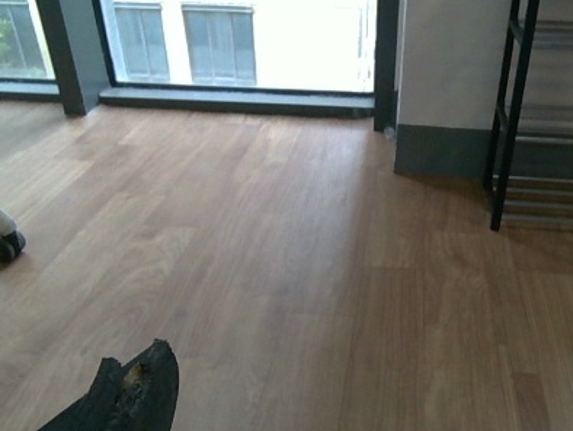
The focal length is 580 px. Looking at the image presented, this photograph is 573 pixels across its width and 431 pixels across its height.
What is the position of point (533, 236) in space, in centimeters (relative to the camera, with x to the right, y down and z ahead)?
(44.0, 3.7, 99.2)

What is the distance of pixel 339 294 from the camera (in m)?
0.908

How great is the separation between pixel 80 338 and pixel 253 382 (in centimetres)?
27.7

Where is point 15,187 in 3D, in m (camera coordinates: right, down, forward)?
(-0.571, -0.059, 1.304)

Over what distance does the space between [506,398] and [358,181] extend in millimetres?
616

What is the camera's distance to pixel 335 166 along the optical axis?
4.188ft

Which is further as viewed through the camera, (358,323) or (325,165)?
(325,165)

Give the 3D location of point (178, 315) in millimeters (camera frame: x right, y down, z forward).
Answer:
(-162, 152, 901)

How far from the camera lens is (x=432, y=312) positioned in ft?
2.801

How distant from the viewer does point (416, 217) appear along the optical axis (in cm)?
107.9

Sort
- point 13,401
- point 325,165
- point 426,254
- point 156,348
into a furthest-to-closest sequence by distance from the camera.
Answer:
point 325,165 > point 426,254 > point 13,401 > point 156,348

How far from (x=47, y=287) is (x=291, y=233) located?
0.415m

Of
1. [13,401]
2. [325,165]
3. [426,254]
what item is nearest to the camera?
[13,401]

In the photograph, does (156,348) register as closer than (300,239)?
Yes

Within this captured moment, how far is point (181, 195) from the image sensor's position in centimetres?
122.1

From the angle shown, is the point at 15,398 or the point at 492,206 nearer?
the point at 15,398

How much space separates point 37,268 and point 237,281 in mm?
355

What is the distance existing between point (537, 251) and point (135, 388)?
98.1cm

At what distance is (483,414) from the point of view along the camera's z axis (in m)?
0.682

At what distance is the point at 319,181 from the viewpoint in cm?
123.4

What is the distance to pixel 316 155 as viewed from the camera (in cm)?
133.2

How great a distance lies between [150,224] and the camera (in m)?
1.134

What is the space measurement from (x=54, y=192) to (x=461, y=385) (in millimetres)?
930
